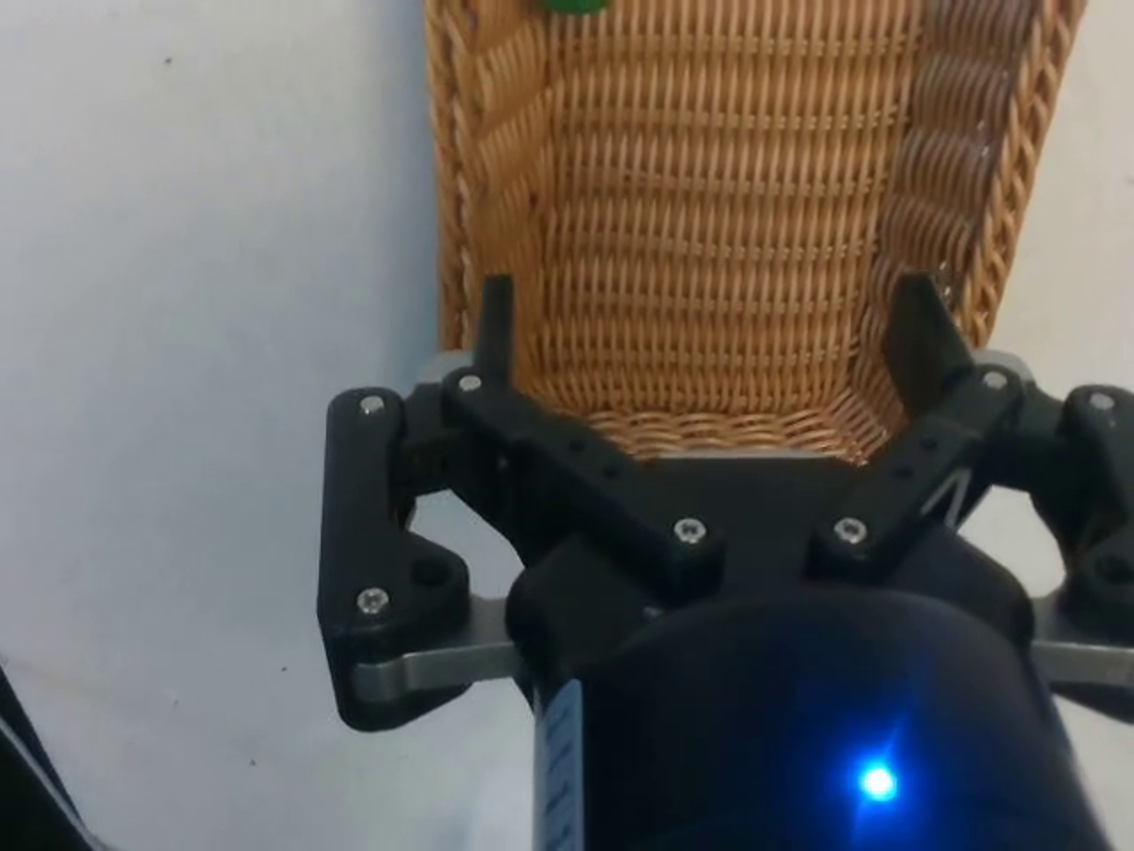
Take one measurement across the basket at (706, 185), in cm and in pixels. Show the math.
True size ≈ 18.8 cm
Edges: (442, 231), (1017, 231)
Size in pixels = 1017 - 442 = 575 px
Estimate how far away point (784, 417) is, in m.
0.457
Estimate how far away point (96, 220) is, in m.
0.430
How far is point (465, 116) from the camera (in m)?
0.335
